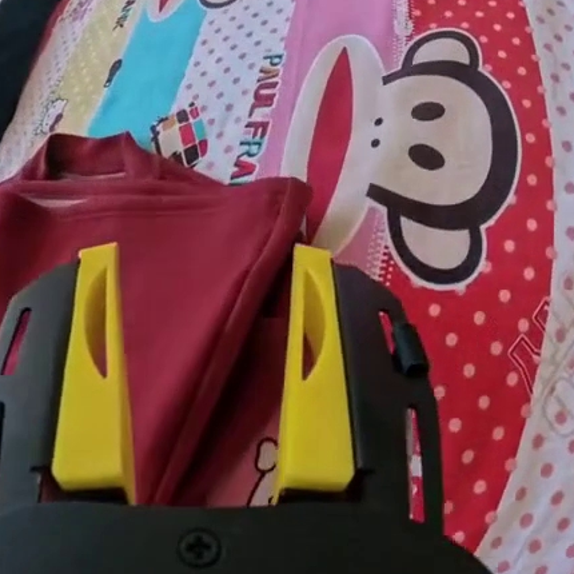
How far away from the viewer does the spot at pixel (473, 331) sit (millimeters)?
roughly 206 mm
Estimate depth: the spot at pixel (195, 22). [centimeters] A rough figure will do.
roughly 34 cm
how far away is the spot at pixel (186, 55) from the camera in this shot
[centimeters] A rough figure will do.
roughly 34 cm
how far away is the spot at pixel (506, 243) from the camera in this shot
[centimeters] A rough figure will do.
roughly 21 cm
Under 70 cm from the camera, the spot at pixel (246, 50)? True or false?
true
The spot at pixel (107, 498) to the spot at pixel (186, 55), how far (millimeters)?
roughly 404 mm
